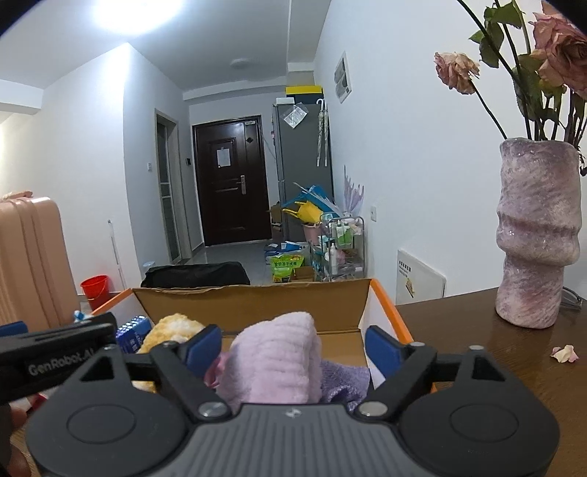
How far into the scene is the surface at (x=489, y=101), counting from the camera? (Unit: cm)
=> 47.1 centimeters
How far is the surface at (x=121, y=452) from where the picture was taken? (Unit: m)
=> 0.035 meters
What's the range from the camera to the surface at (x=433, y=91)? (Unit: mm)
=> 710 millimeters
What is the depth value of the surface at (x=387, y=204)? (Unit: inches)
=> 53.7 inches
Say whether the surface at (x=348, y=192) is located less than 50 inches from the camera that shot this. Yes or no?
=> No
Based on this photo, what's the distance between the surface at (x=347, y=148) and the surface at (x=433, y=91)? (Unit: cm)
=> 131.2 centimeters
